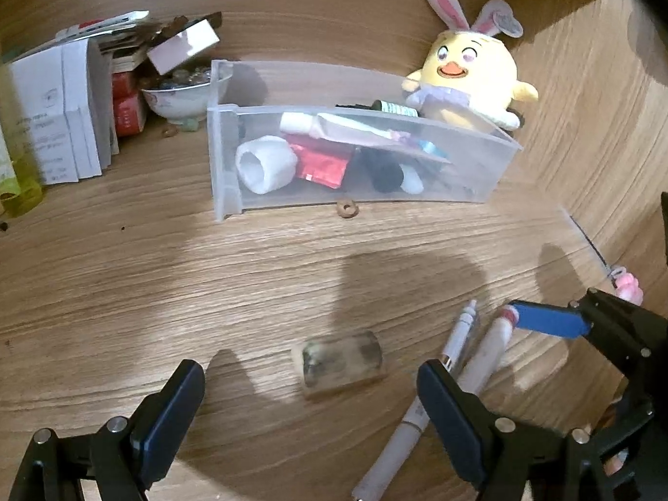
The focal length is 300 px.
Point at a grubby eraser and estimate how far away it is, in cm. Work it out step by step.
Pixel: (342, 365)
Endpoints: (332, 335), (346, 389)
Span in pixels = √((346 - 332)² + (389 - 335)²) = 56 px
True span ≈ 2.5 cm
Distance from the camera = focal length · true span / span in pixels = 300 · 2.5 / 56 = 13.4 cm
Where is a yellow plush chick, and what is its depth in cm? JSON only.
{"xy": [470, 81], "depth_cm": 28.1}
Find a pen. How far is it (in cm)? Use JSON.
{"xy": [392, 449], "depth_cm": 10.5}
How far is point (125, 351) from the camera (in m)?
0.124
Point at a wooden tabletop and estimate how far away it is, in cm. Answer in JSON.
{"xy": [70, 310], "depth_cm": 13.0}
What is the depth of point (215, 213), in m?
0.184
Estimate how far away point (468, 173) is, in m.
0.215
